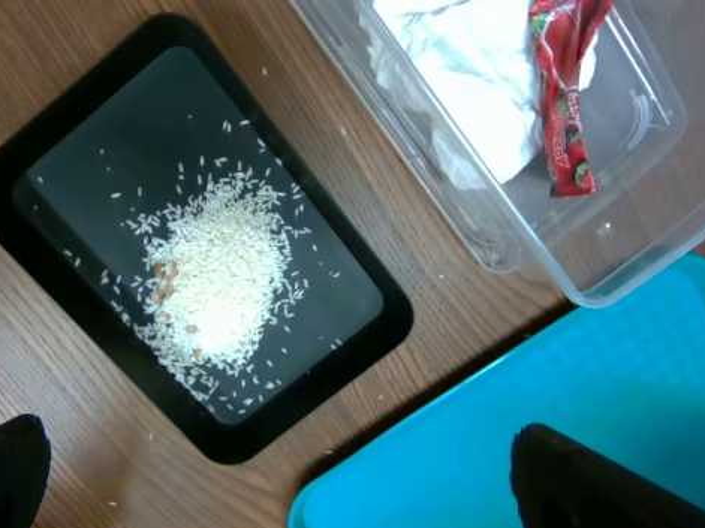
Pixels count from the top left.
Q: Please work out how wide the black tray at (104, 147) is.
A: Approximately 8.1 in.
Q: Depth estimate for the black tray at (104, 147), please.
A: Approximately 13.5 in.
